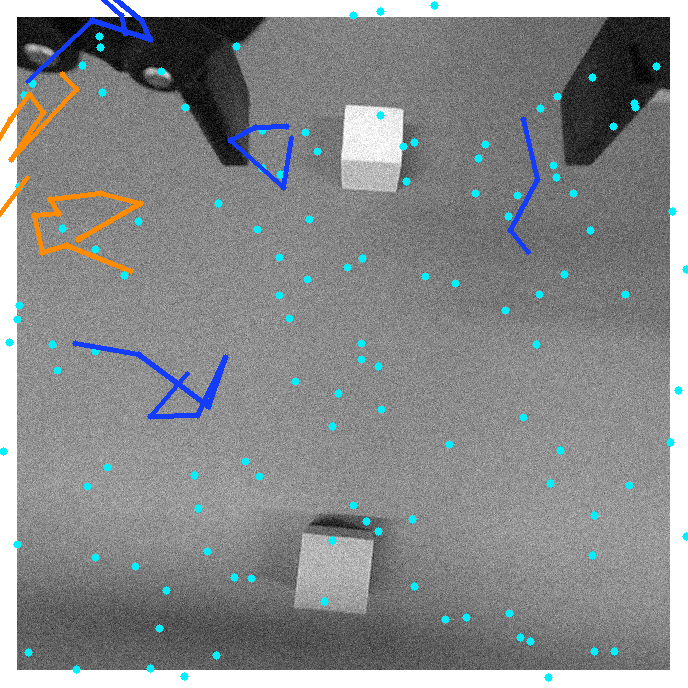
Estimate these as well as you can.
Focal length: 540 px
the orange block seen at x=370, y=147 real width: 6.2 centimeters
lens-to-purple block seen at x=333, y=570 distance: 45.2 centimeters
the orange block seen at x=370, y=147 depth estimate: 53.2 centimeters
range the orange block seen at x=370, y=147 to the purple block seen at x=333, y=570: 39.6 centimeters
